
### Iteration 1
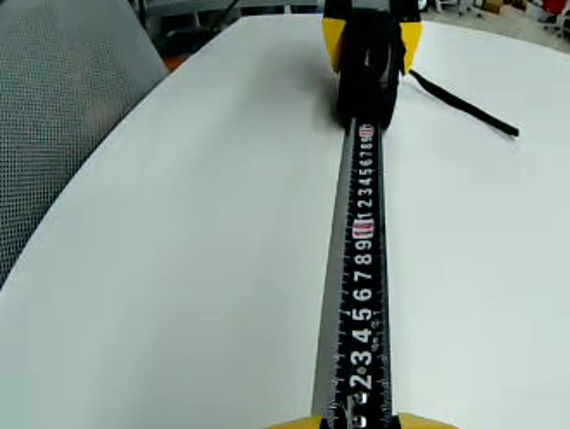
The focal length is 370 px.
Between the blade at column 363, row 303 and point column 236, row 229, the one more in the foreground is the blade at column 363, row 303.
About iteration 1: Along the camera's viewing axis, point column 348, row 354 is 5 in out.

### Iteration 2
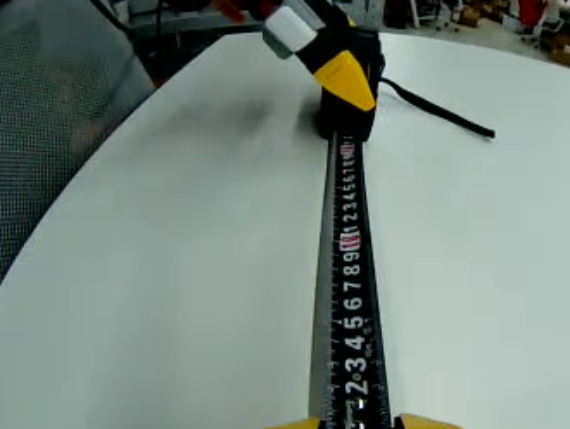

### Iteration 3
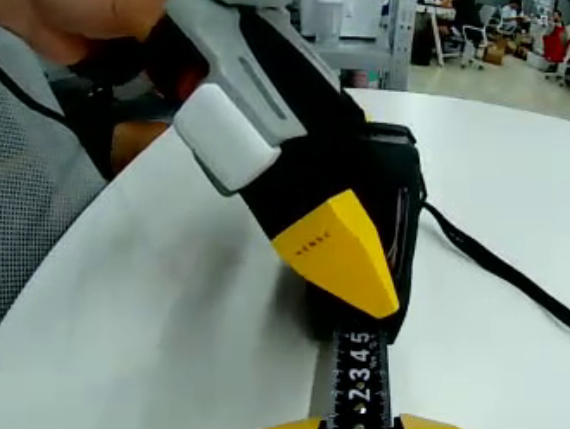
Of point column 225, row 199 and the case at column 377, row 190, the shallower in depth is the case at column 377, row 190.
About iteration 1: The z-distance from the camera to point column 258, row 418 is 5 in.
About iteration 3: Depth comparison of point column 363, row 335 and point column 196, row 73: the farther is point column 363, row 335.
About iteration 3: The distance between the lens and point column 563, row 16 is 151 in.
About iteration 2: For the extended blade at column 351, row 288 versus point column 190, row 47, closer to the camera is the extended blade at column 351, row 288.
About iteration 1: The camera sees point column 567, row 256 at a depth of 7 in.
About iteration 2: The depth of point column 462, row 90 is 15 in.
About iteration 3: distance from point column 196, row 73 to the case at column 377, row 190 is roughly 3 in
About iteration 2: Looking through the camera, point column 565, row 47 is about 120 in away.
